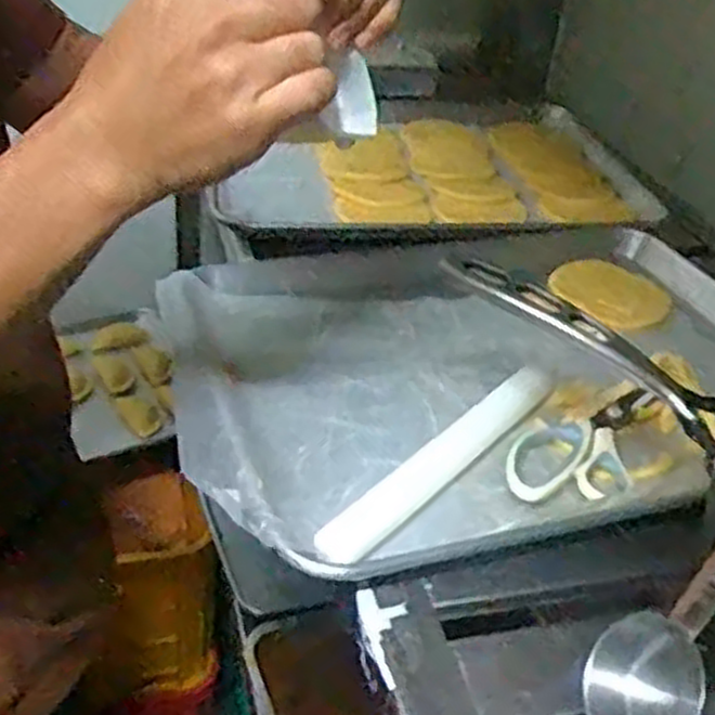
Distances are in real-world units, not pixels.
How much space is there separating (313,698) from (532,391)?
1.501 ft

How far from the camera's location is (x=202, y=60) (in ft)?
1.204

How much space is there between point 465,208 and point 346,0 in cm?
58.1

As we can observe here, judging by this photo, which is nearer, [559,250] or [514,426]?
[514,426]

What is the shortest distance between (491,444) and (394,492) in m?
0.093

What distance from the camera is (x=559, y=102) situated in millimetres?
994

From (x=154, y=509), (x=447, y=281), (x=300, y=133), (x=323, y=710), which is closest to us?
(x=300, y=133)

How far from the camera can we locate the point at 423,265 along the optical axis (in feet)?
2.474

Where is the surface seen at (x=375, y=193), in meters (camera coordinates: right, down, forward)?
(0.020, -0.184, 0.976)

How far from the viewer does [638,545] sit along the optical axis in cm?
51.0

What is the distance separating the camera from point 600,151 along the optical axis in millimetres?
976

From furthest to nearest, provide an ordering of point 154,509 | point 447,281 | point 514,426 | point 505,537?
point 154,509, point 447,281, point 514,426, point 505,537

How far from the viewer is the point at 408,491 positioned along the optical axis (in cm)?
52.1

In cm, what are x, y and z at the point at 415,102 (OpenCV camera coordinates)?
(7.7, -34.1, 117.3)

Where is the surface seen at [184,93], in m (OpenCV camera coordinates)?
(-0.075, -0.114, 0.376)

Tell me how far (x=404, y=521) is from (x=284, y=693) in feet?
1.586

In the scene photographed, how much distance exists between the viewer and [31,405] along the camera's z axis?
572 millimetres

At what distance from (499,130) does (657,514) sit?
0.592 meters

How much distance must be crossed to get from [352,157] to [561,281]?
30.5 cm

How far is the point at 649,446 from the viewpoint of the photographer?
59.5cm

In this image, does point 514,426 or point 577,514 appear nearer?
point 577,514

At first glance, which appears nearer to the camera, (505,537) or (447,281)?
(505,537)

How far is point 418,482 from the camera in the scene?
529mm
